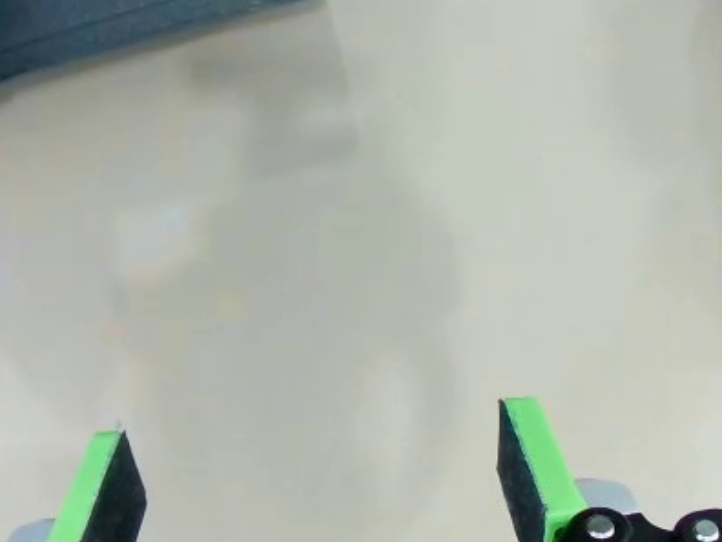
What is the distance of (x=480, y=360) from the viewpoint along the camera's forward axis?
0.329 m

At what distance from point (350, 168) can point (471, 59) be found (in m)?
0.078

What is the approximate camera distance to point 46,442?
0.309 metres

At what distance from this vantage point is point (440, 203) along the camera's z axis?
1.022 ft

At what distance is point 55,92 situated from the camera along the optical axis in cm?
27.8

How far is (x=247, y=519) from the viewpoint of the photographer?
1.085 feet

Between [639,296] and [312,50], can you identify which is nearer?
[312,50]

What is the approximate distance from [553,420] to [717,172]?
163 millimetres

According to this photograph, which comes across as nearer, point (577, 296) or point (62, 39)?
point (62, 39)

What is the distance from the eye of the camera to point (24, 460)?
1.016 feet

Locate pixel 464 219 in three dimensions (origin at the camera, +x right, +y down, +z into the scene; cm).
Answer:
(5.0, -2.4, 31.4)

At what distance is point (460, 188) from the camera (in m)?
0.311

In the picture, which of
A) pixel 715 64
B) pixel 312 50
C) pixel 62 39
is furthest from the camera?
pixel 715 64

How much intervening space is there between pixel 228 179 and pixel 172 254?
0.044m

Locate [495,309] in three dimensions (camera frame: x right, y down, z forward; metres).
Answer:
(0.067, 0.019, 0.325)

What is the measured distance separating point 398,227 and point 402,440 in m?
0.110

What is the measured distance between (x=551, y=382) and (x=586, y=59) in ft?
0.545

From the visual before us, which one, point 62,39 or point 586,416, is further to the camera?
point 586,416

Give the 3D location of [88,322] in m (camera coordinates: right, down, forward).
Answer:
(-0.131, 0.026, 0.301)

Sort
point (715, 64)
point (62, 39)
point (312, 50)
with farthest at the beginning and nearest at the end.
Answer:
point (715, 64), point (312, 50), point (62, 39)

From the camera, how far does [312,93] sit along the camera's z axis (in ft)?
0.965

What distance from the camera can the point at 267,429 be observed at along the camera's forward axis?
32.2 centimetres

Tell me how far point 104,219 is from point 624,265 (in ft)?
0.859
